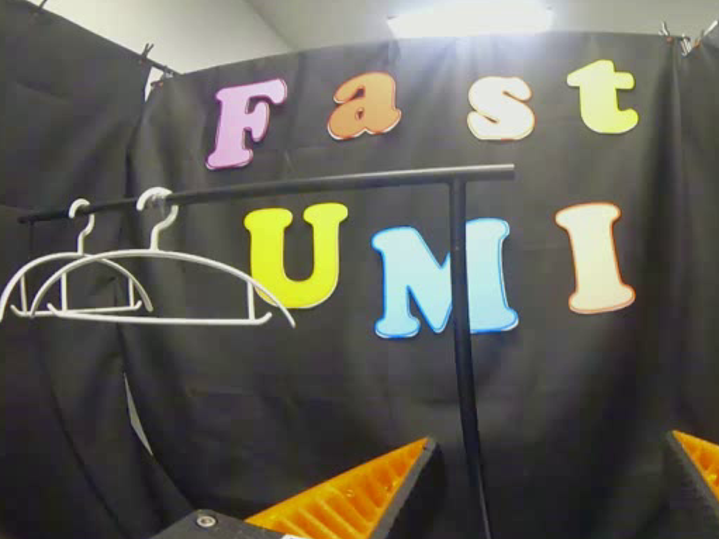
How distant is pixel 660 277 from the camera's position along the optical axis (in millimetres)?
918

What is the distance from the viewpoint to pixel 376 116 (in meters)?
1.26

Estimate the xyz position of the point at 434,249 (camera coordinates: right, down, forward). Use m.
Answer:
(0.190, -0.057, 1.137)

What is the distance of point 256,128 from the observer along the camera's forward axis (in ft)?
4.54

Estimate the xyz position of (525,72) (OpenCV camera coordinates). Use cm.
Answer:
(43.4, -64.4, 111.1)

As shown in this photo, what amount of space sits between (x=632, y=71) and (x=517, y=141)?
44.3cm

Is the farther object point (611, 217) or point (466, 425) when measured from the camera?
point (611, 217)

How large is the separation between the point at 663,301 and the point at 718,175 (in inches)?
15.33

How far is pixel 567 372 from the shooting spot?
0.98 meters

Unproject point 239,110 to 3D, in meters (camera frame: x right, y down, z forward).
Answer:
(-0.446, -0.568, 1.411)

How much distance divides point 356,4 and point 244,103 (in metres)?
1.66

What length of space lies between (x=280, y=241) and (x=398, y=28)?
6.646ft

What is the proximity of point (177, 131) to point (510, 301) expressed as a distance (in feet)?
4.21

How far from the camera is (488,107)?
1.13 meters

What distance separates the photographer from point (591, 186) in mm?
1002

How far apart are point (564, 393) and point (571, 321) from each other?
206 millimetres

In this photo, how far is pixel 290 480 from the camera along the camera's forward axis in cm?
114.1

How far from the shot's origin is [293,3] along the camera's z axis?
245.9 centimetres

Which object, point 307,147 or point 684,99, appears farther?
point 307,147

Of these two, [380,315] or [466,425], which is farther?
[380,315]

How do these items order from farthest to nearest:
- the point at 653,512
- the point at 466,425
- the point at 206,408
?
the point at 206,408 > the point at 653,512 > the point at 466,425

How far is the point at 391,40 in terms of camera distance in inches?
50.95

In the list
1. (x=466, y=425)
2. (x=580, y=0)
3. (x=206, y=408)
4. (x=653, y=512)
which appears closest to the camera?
(x=466, y=425)
